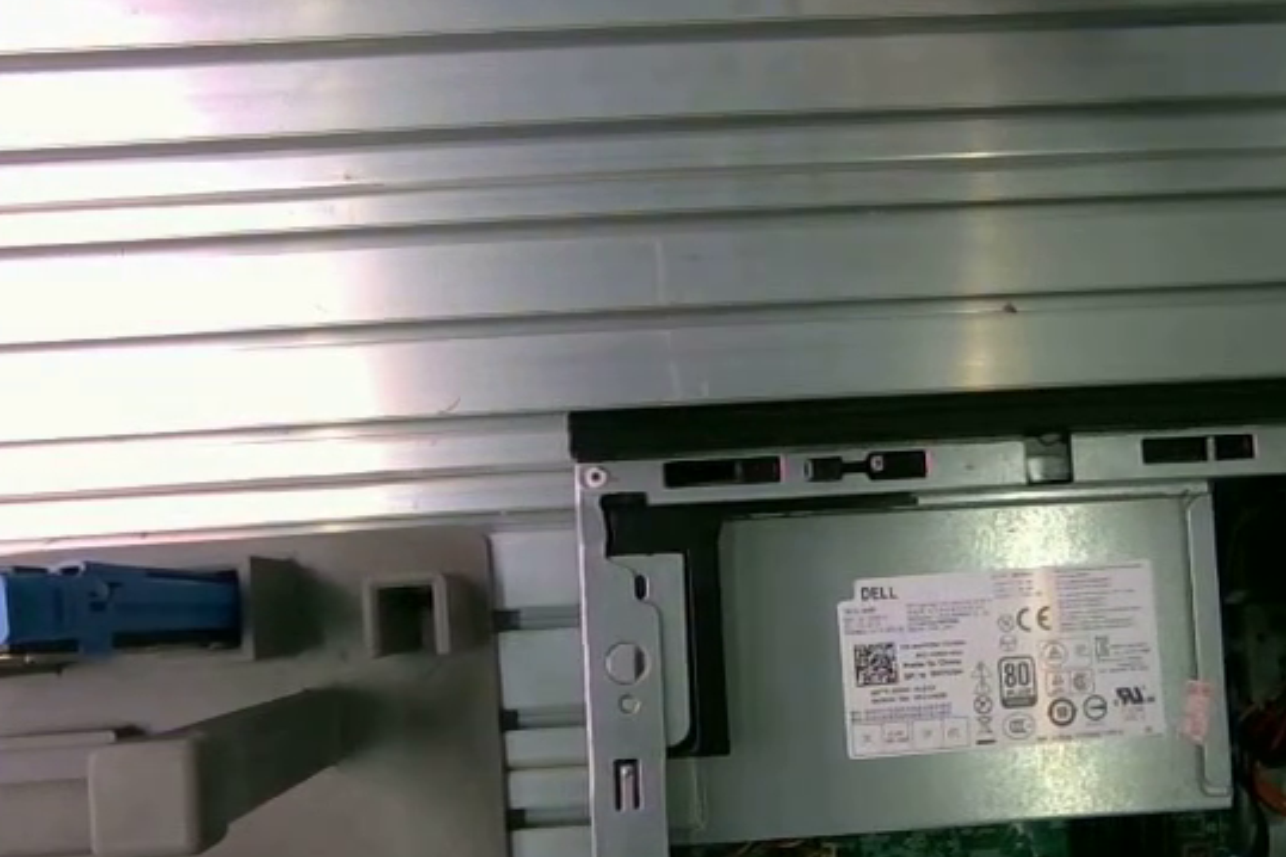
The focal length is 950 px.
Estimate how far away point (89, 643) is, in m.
0.246
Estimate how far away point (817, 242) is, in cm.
38.9
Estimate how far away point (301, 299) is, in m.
0.382
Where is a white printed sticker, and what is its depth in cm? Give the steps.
Location: (1003, 657)
Endpoints: (842, 671), (1156, 645)
Apparent size = sqrt((1156 - 842)^2 + (671 - 645)^2) = 315 px
Actual size ≈ 7.6 cm
Distance = focal length * actual size / apparent size = 950 * 7.6 / 315 = 22.9 cm
